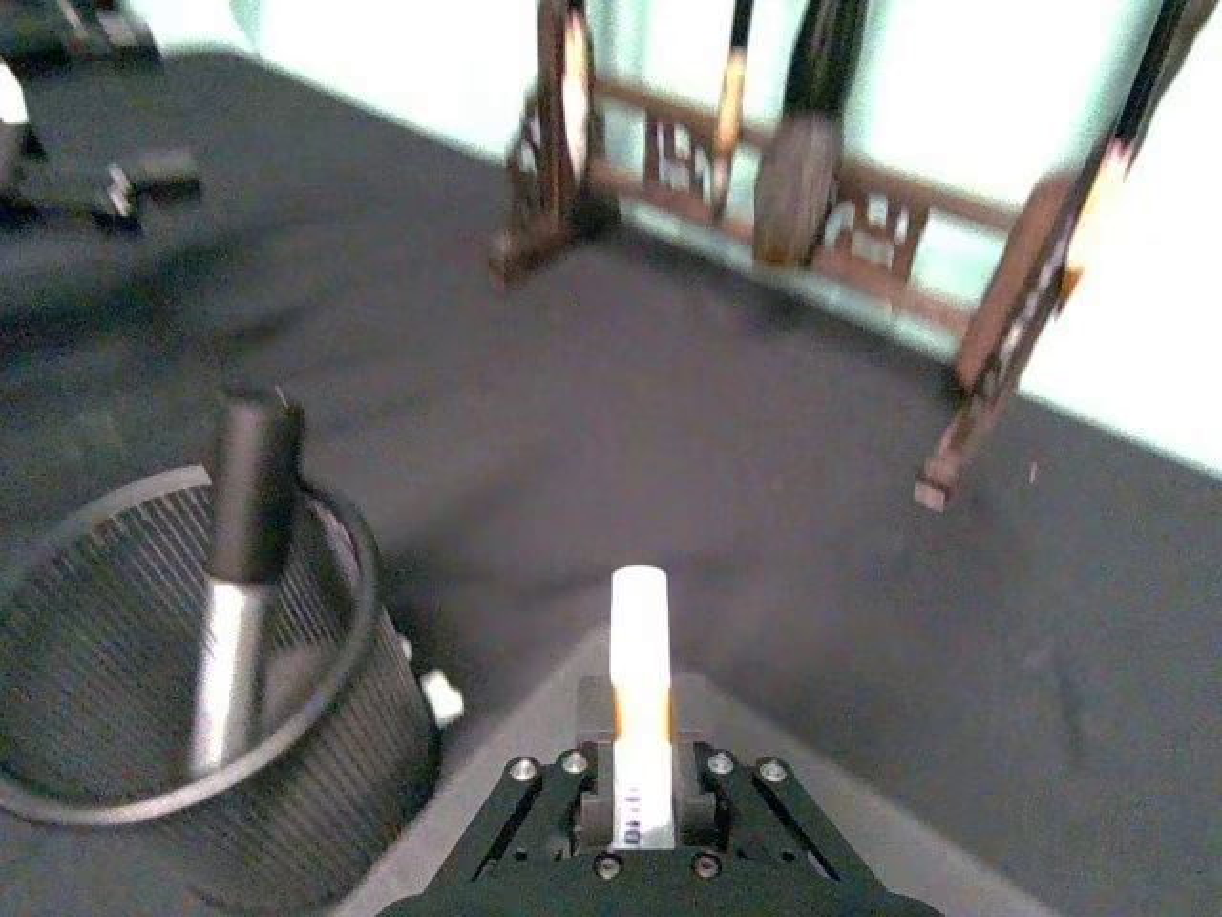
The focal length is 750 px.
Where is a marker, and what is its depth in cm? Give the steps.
Pixel: (638, 667)
Edges: (614, 708), (671, 707)
Size in the image = √((671 - 614)² + (708 - 707)²) = 57 px
Real size ≈ 1.1 cm
Distance from the camera = focal length · real size / size in the image = 750 · 1.1 / 57 = 14.5 cm
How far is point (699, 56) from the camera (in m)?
0.388
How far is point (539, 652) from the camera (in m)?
0.265
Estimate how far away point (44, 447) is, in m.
0.328
